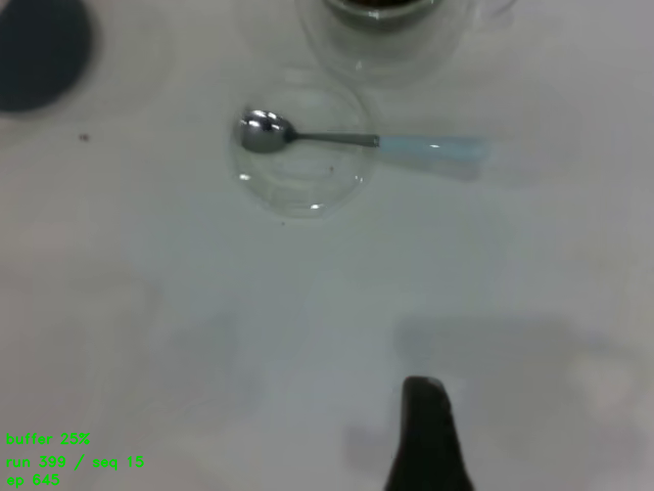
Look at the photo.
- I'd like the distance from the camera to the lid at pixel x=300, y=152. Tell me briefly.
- Approximately 379 millimetres.
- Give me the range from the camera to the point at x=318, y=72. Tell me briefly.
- About 388 millimetres.
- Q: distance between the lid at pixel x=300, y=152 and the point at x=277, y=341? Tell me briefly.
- About 115 millimetres, straight-line.
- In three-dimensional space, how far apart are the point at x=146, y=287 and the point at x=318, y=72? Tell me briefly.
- Around 169 millimetres, point to point.
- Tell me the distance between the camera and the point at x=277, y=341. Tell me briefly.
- The camera is 360 millimetres from the point at x=277, y=341.
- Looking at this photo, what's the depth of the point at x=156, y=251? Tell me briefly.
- Somewhere near 375 millimetres.
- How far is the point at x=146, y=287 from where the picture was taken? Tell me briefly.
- Roughly 371 millimetres.
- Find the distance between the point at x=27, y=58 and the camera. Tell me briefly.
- Depth: 400 millimetres.
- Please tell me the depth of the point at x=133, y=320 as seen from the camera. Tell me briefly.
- Approximately 368 millimetres.
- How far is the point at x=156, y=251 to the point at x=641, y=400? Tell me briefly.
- approx 286 millimetres
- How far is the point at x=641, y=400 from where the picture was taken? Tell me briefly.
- I'd say 339 millimetres.
